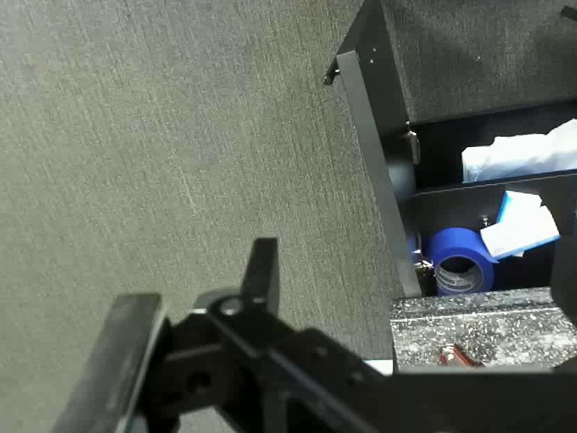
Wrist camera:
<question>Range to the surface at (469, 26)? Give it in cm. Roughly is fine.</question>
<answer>115 cm.</answer>
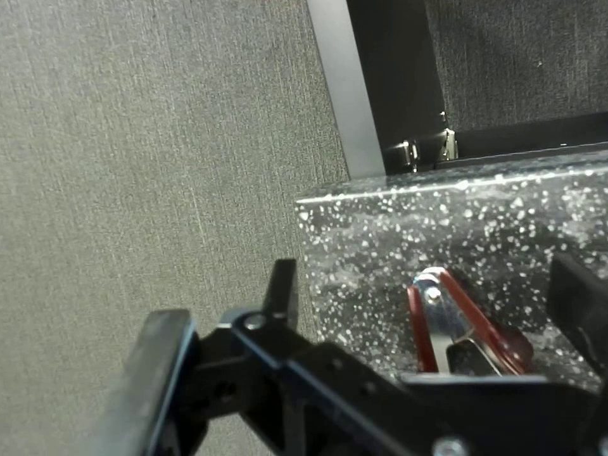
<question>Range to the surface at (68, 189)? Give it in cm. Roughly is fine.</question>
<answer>135 cm.</answer>
